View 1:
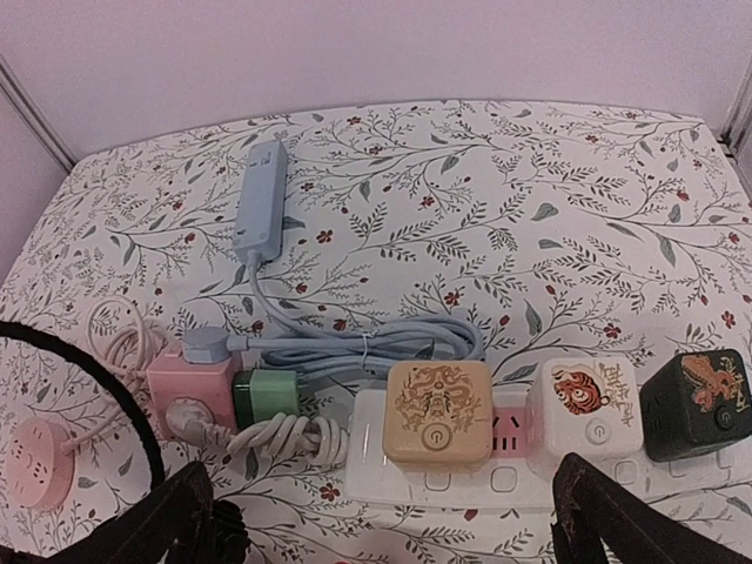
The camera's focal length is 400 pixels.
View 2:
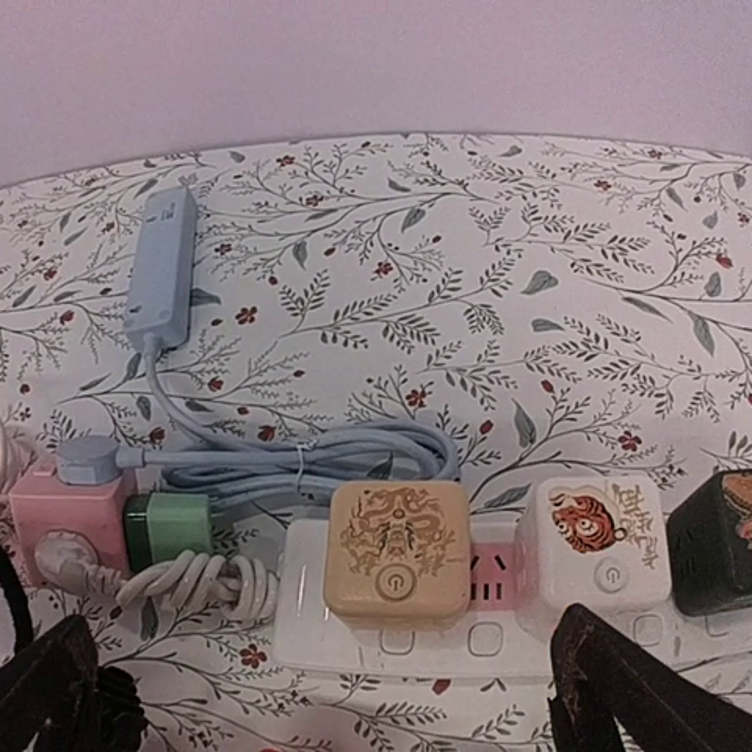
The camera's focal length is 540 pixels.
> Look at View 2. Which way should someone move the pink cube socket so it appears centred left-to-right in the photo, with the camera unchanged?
Right
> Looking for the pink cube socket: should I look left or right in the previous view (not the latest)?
Left
